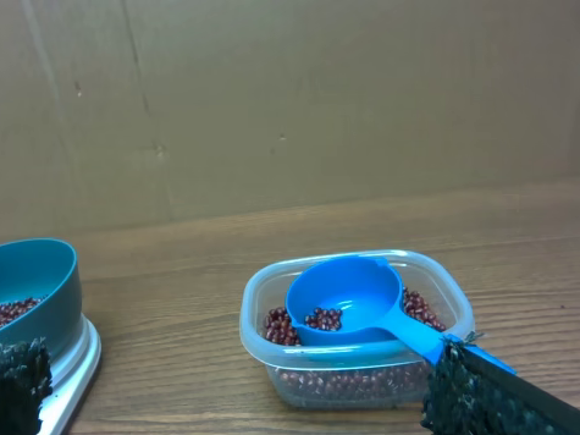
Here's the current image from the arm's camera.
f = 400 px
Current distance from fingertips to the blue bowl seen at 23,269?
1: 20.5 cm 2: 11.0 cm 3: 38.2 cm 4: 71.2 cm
3
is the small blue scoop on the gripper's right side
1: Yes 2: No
1
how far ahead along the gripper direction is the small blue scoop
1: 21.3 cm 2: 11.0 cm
1
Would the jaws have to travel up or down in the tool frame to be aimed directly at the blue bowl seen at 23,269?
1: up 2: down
2
